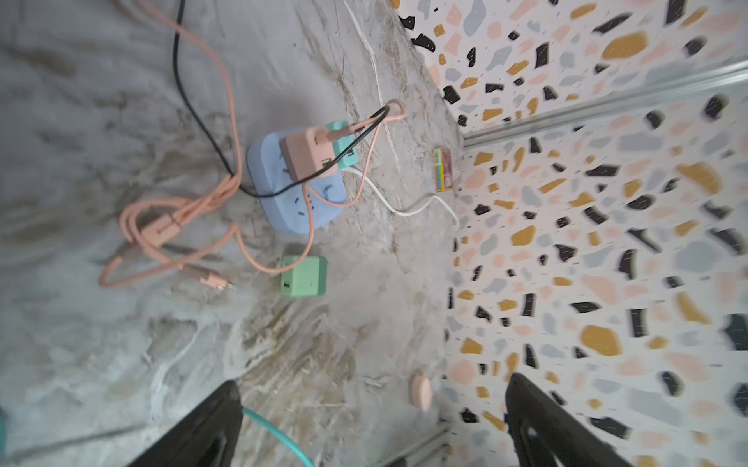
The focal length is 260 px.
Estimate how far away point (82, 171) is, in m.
0.171
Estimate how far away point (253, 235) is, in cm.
26.1
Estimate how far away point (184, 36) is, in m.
0.215
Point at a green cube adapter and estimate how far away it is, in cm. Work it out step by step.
Pixel: (302, 281)
Opposite edges: (280, 276), (326, 276)
Span in pixels = 326 − 280 = 46 px
Real span ≈ 4.9 cm
Distance from the camera = focal length × real span ÷ span in pixels = 260 × 4.9 ÷ 46 = 27.7 cm
